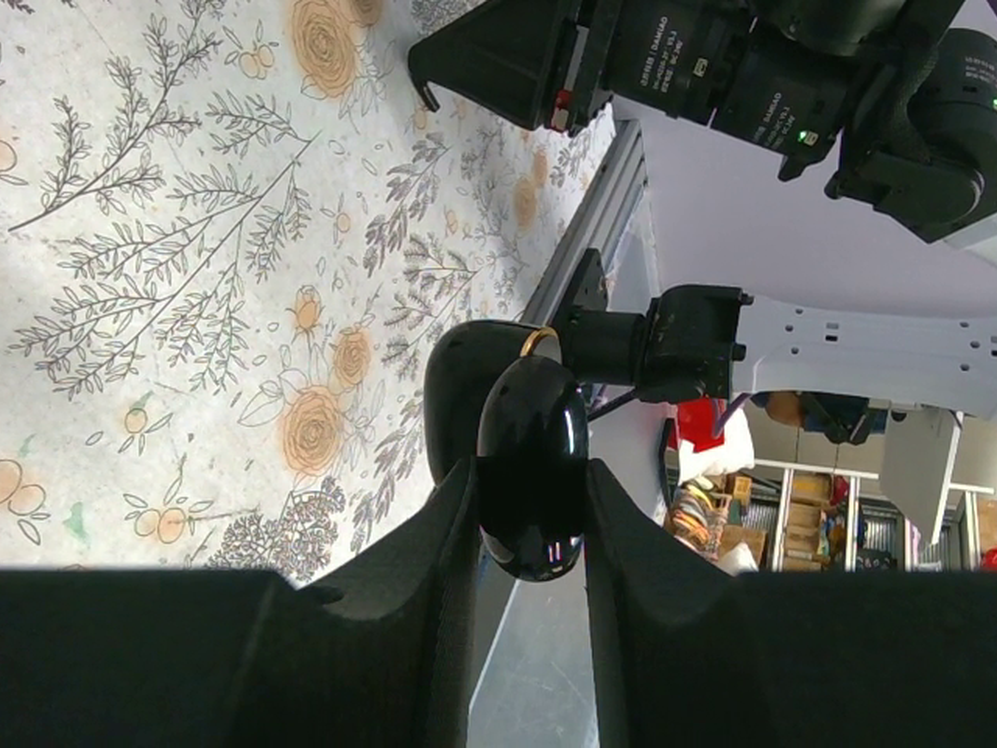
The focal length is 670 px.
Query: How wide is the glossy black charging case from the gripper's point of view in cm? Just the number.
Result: 2.2
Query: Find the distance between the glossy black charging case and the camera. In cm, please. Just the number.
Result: 13.0
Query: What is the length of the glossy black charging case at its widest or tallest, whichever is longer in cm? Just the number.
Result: 4.6
